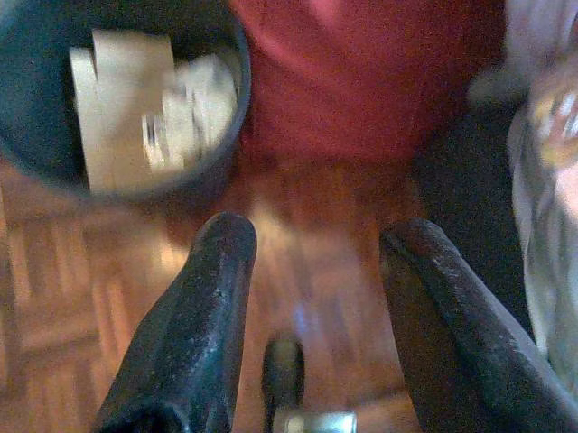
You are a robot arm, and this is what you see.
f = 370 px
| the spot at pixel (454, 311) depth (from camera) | 6.4 cm |
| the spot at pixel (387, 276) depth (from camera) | 10.0 cm |
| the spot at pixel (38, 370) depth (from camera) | 59.2 cm |
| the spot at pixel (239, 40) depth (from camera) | 42.4 cm |
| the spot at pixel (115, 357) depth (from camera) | 60.1 cm |
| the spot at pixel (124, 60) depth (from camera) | 51.4 cm |
